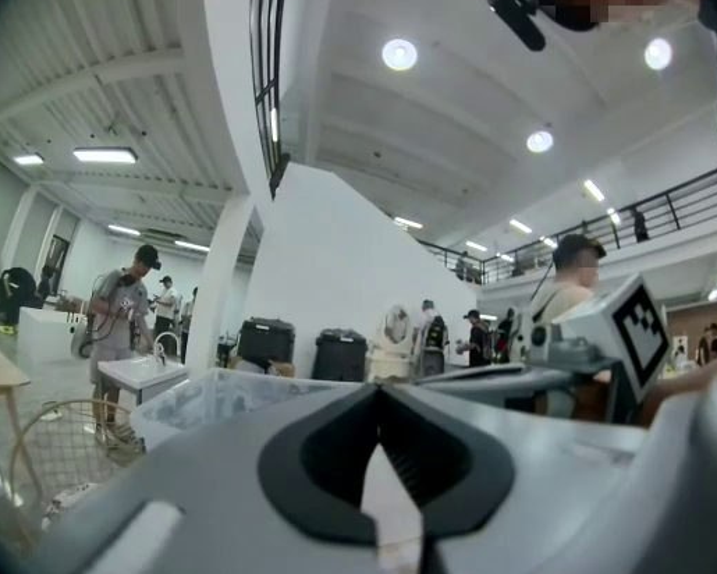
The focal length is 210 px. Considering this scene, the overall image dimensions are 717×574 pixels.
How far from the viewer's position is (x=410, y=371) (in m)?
3.037

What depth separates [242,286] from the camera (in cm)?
491.4

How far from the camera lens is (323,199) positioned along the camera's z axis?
11.153ft

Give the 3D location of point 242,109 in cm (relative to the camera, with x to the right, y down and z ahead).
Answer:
(-98.4, -144.2, 131.0)

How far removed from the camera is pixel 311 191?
3368mm

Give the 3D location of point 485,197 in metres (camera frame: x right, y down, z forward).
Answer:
(4.399, -3.172, 6.239)

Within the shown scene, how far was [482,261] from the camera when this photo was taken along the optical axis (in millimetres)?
6260

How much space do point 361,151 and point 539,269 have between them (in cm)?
615.8

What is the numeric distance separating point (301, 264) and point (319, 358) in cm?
146.2

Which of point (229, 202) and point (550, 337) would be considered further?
point (229, 202)

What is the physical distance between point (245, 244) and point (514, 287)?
7092 mm

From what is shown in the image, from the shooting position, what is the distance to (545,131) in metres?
2.596

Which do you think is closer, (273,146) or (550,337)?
(550,337)

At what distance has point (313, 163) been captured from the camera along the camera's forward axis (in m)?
6.459

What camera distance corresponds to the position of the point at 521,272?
540.3cm

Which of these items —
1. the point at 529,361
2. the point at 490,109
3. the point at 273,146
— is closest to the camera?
the point at 529,361

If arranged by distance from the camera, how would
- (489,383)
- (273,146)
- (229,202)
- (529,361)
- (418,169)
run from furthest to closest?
1. (418,169)
2. (273,146)
3. (229,202)
4. (529,361)
5. (489,383)

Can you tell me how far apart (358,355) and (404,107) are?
565.3cm

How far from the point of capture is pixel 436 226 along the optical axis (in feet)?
27.962

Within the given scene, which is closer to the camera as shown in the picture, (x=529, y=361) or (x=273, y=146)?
(x=529, y=361)

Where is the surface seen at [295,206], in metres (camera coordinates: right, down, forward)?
(-1.027, -1.290, 3.236)

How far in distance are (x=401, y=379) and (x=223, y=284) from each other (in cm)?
258.6

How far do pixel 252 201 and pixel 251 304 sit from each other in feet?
4.490
